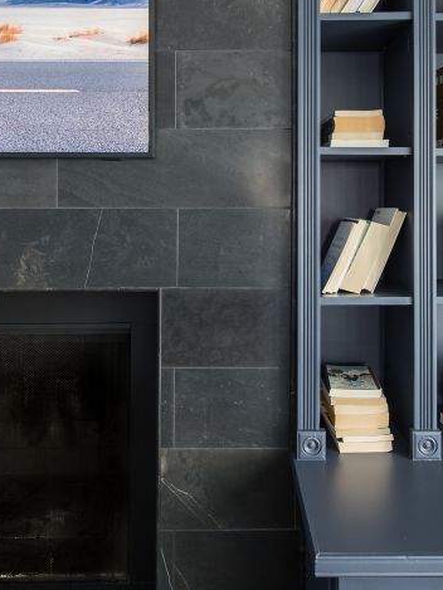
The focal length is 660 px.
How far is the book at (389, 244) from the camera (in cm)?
176.3
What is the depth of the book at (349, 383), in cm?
175.8
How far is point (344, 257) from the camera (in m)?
1.752
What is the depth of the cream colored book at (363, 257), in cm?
175.5
